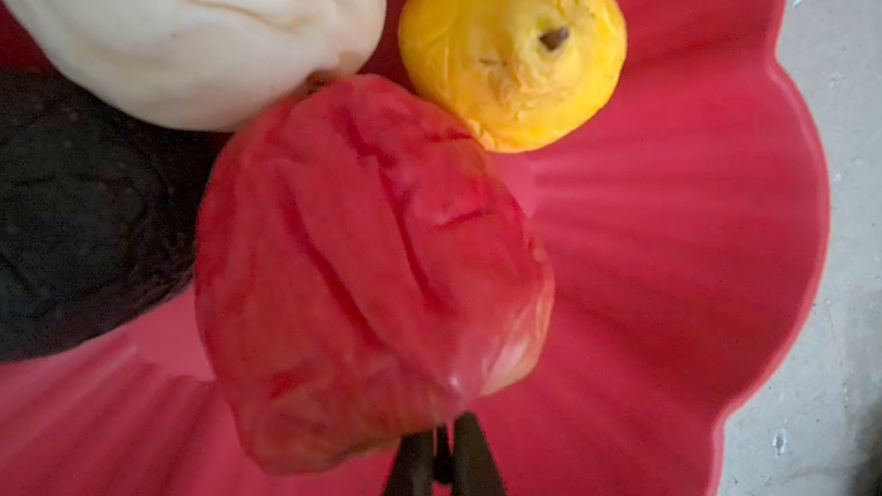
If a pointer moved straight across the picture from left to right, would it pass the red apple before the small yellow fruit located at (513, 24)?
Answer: yes
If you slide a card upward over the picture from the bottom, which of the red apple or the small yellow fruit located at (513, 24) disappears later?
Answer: the small yellow fruit
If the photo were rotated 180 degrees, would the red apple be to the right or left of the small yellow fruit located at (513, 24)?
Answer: right
